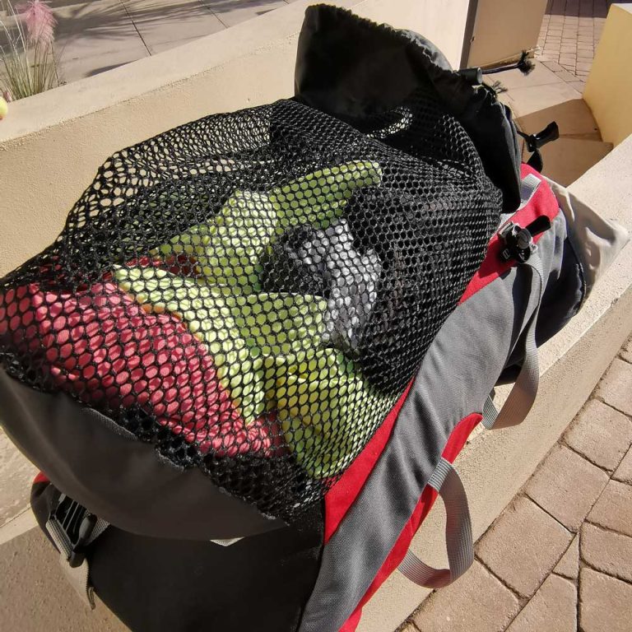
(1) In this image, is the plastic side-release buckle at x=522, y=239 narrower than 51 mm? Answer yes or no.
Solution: Yes
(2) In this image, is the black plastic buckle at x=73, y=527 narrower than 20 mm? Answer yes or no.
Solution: No
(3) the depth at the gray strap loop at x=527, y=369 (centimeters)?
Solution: 81.2 cm
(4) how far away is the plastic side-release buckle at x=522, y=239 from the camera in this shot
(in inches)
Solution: 30.5 in
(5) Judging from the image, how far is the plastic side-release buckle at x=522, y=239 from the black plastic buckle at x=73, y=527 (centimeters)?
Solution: 46.4 cm
